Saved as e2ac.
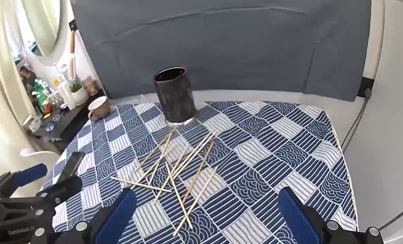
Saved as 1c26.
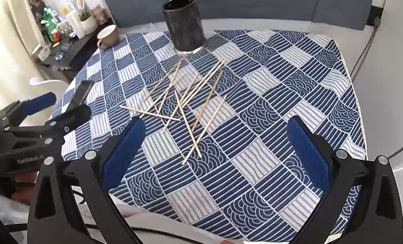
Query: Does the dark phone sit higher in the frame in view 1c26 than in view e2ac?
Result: yes
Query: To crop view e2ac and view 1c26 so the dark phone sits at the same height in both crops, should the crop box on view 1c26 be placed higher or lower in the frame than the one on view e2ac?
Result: higher
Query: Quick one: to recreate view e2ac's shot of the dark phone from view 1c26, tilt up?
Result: yes
